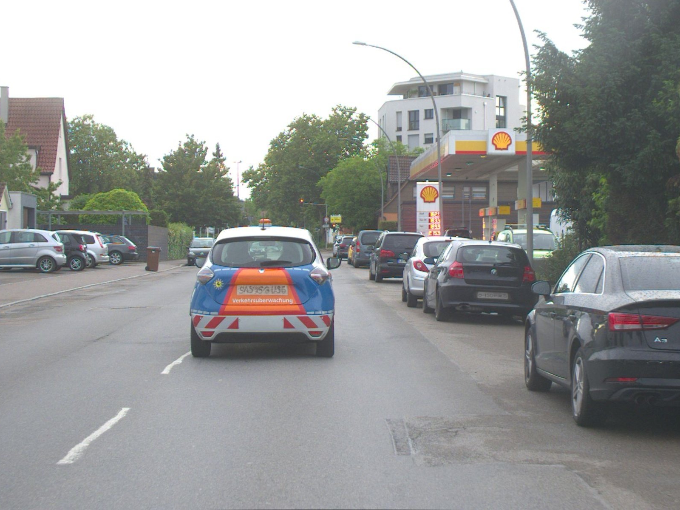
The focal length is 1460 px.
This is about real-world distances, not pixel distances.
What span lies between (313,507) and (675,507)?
6.64 feet

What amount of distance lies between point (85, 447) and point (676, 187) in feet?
54.3

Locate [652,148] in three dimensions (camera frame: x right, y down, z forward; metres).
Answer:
(5.16, -1.75, 24.11)

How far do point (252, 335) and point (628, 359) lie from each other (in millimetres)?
6563

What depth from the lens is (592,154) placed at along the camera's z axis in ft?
83.8

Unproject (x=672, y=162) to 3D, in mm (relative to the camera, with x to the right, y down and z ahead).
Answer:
(5398, -1497, 23708)

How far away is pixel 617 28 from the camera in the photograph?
1004 inches

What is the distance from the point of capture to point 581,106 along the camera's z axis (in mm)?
25676

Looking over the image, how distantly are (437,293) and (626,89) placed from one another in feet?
19.3

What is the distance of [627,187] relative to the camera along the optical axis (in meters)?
25.6

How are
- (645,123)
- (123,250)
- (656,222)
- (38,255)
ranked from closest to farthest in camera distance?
(645,123) < (656,222) < (38,255) < (123,250)

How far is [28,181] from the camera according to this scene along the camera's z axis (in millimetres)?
78733

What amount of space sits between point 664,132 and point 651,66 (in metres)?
1.38

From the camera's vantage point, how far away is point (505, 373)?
15587 mm

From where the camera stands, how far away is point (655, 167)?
78.3ft

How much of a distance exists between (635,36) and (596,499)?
17717 millimetres

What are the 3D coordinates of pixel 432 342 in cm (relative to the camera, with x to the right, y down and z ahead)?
(122, 116, 1931)

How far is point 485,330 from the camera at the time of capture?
22.3 meters

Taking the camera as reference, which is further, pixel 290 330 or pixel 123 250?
pixel 123 250

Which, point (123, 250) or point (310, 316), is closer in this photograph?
point (310, 316)

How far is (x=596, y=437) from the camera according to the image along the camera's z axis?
10.8m

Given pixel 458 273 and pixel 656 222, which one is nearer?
pixel 458 273

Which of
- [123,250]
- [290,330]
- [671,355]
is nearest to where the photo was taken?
[671,355]
